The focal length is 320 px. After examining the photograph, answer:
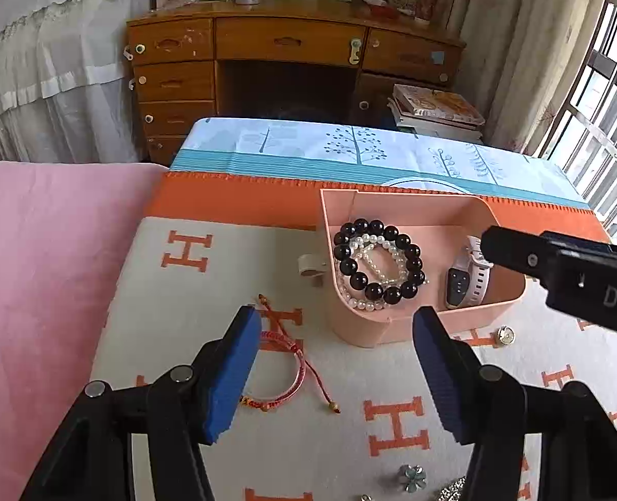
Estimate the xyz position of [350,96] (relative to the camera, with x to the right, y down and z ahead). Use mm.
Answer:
(156, -605, 1133)

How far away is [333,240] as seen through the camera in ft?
1.001

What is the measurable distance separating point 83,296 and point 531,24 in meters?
1.080

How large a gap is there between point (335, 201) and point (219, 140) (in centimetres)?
21.7

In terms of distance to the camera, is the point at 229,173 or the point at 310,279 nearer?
the point at 310,279

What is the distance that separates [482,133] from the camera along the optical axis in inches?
31.56

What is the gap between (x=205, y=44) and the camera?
2.811ft

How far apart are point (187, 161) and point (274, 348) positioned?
0.877 ft

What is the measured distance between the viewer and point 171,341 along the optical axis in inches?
9.22

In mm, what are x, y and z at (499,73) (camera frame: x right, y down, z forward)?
(567, -527, 711)

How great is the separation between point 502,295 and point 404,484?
19.0cm

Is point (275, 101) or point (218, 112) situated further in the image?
point (275, 101)

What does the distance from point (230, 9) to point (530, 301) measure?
3.696ft

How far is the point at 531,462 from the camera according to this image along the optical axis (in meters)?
0.170

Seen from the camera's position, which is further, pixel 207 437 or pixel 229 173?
pixel 229 173

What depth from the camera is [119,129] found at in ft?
3.535

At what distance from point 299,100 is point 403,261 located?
43.70 inches

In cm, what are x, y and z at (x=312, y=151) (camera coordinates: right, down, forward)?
(0.4, -13.1, 40.6)

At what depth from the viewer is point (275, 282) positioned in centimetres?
27.7

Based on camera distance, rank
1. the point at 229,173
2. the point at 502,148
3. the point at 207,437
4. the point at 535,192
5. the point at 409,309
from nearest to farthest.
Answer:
the point at 207,437 → the point at 409,309 → the point at 229,173 → the point at 535,192 → the point at 502,148

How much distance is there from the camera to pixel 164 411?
2.56 inches

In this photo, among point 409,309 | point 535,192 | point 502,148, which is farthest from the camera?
point 502,148

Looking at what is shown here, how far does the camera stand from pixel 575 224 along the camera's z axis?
35.7 centimetres
